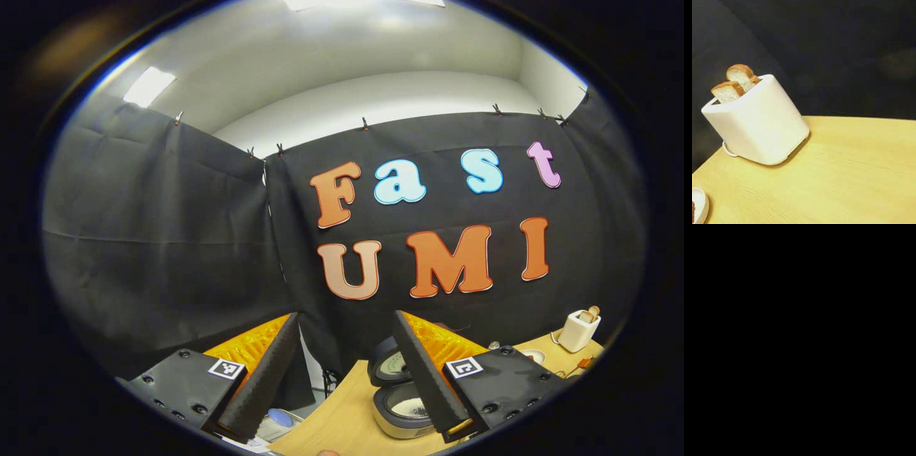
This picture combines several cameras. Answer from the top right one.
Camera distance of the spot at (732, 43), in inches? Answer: about 29.6 inches
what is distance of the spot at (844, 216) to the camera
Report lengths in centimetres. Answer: about 27.6 centimetres
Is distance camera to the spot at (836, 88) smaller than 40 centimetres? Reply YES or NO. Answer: NO
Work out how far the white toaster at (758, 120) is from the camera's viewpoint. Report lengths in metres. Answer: about 0.403 metres
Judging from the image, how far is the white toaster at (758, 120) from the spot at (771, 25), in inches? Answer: about 19.2 inches
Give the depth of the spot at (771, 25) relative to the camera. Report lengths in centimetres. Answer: about 74.3 centimetres
